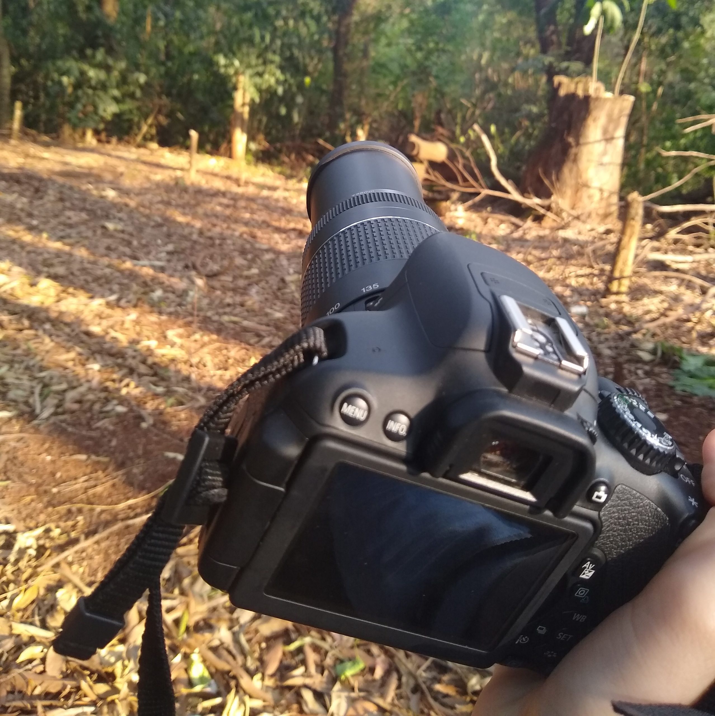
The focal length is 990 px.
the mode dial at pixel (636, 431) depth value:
0.287 m
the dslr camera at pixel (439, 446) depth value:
0.264 m
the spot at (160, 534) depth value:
0.293 m
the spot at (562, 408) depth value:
0.267 m
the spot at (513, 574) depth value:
0.296 m
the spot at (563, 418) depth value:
0.267 m
